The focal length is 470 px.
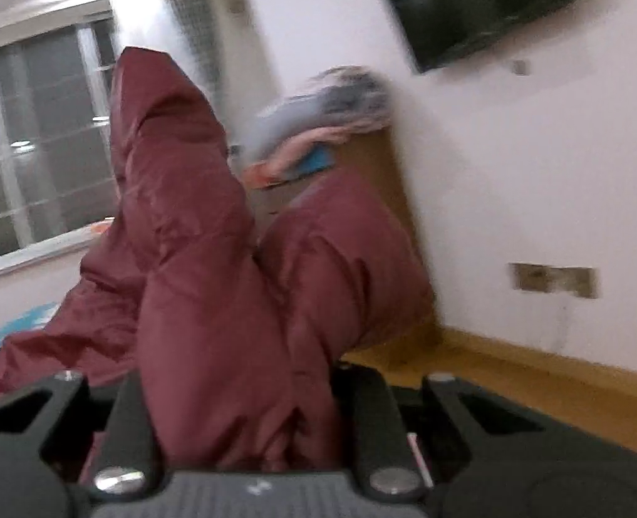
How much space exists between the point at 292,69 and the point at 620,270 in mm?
1664

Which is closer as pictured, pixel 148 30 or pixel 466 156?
pixel 466 156

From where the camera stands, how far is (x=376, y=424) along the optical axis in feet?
0.245

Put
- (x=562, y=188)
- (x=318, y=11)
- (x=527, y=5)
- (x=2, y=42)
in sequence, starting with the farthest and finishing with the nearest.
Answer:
(x=2, y=42) → (x=318, y=11) → (x=562, y=188) → (x=527, y=5)

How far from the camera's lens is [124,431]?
0.218 ft

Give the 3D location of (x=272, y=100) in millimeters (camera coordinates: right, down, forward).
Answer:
(-228, -826, 2324)

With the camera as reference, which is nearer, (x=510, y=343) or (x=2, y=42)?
(x=510, y=343)

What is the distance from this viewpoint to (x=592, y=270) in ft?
3.276

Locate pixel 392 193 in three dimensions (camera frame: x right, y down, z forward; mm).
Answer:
(254, -221, 1567)

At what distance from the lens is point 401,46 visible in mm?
1329

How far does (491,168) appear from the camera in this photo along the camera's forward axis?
1.198 meters

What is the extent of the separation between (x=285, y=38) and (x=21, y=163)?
1.546 m

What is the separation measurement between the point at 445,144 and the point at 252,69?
135.0 cm

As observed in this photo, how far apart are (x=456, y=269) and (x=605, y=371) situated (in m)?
0.622

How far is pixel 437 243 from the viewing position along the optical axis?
1.550m

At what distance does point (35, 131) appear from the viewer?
2.114 m

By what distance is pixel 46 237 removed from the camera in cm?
217.0
